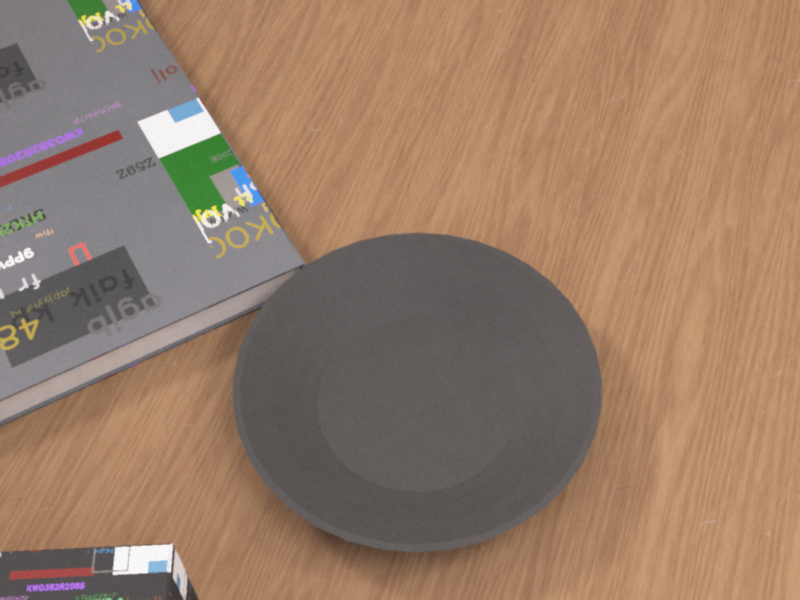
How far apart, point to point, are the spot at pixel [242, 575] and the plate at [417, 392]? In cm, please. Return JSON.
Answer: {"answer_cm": 10.3}
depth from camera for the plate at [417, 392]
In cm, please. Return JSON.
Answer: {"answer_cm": 47.9}
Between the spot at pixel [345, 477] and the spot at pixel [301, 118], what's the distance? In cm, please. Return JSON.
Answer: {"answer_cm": 20.2}
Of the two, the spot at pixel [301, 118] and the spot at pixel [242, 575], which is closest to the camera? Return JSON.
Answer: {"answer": "spot at pixel [242, 575]"}
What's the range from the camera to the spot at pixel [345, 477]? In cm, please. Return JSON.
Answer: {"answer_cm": 45.5}
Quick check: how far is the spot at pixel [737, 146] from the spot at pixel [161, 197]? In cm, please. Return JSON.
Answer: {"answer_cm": 27.5}
